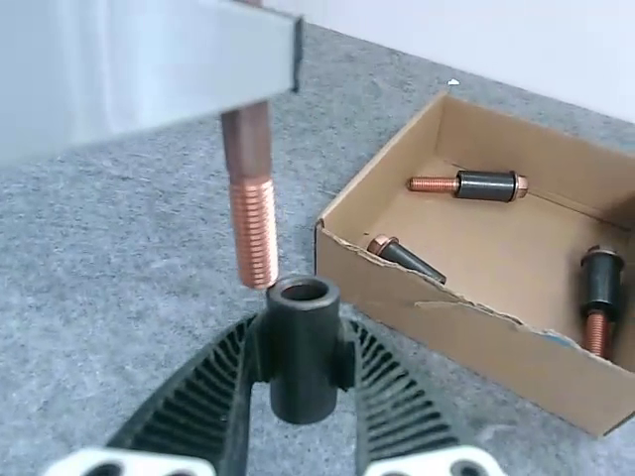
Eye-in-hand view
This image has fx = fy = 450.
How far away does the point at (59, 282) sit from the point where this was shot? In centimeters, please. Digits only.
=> 23.9
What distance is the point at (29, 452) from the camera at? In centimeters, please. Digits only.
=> 17.9
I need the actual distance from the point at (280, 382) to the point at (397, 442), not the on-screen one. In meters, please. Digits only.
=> 0.043
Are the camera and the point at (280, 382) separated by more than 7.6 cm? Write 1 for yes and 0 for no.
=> 1
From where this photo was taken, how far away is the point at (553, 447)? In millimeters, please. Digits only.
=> 192
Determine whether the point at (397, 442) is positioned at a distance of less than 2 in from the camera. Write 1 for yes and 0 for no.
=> 0
